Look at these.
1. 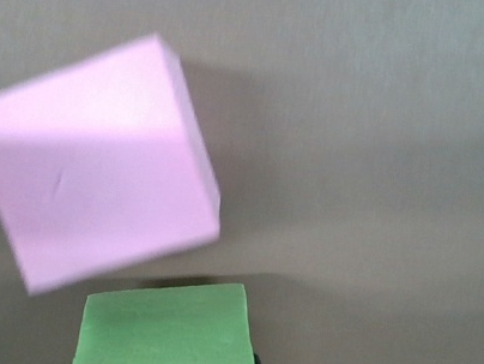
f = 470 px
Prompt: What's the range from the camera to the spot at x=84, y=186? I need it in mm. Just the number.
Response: 126

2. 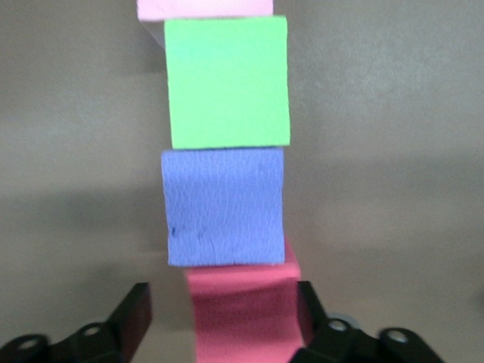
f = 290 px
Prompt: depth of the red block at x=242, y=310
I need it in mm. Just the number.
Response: 151

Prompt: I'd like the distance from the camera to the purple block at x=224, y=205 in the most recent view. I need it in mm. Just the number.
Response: 141

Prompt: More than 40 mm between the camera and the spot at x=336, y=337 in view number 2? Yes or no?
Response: yes

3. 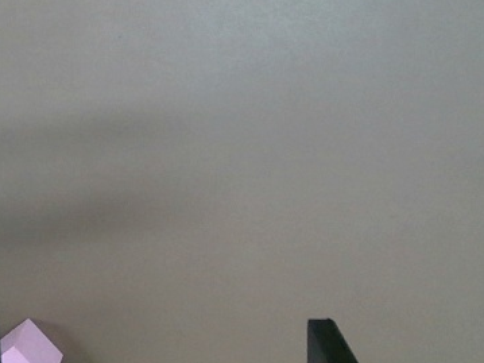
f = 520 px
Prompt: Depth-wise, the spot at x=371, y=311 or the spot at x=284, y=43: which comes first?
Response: spot at x=284, y=43

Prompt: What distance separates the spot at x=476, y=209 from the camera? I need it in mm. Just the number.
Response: 633

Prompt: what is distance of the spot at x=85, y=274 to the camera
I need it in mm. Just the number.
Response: 597

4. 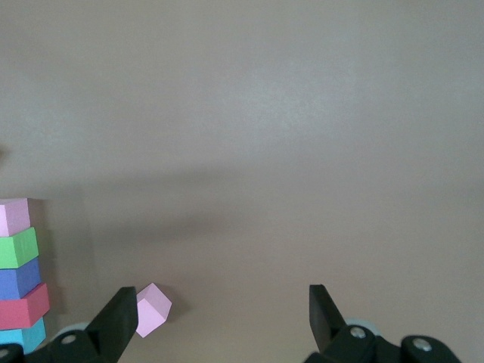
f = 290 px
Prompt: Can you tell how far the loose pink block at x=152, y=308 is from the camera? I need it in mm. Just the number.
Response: 548

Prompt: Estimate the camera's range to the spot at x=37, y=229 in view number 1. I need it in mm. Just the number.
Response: 128

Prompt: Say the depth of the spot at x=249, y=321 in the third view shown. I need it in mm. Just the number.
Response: 636

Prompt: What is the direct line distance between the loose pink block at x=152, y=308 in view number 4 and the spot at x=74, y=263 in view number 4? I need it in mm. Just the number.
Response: 196

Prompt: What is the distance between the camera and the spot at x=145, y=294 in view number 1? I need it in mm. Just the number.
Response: 169

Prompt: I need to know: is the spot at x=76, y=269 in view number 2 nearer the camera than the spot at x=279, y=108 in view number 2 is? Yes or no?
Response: no

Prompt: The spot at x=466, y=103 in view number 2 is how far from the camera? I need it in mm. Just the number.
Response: 198

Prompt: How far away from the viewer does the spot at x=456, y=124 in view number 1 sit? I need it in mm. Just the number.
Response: 191

